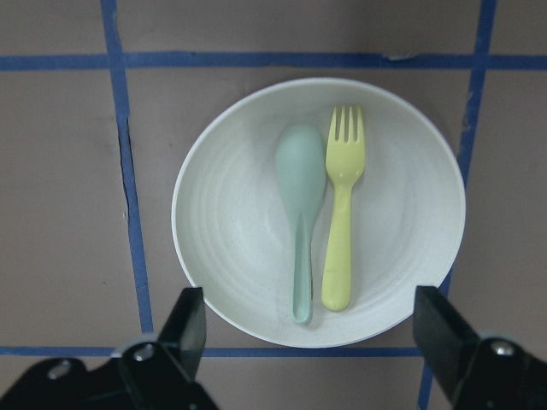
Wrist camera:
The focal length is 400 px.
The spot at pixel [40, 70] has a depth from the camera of 10.3 inches.
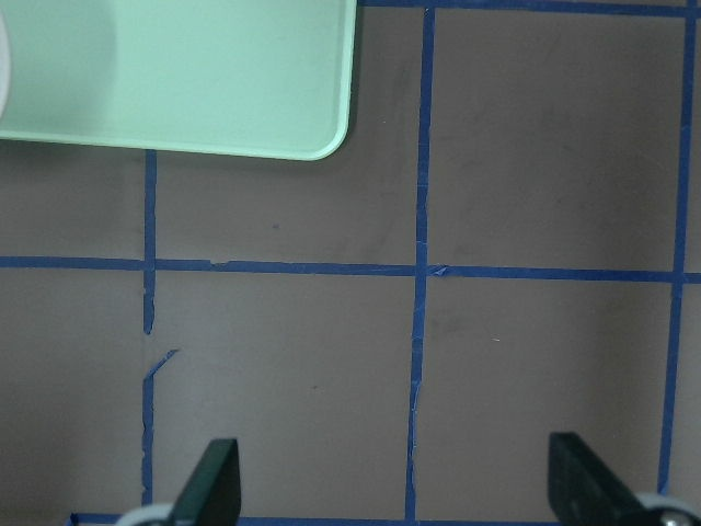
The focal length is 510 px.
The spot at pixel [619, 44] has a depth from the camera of 17.7 inches.
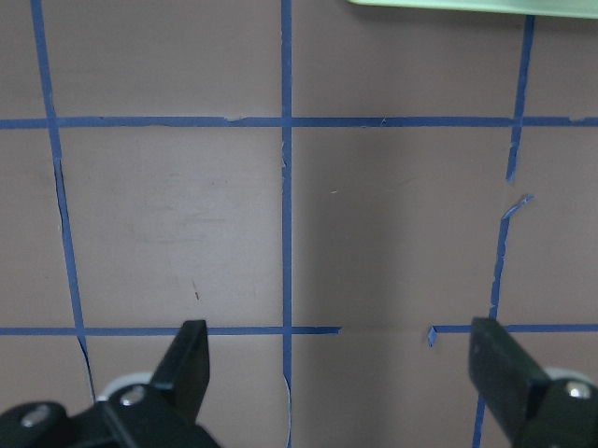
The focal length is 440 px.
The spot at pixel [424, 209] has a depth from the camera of 18.6 inches.
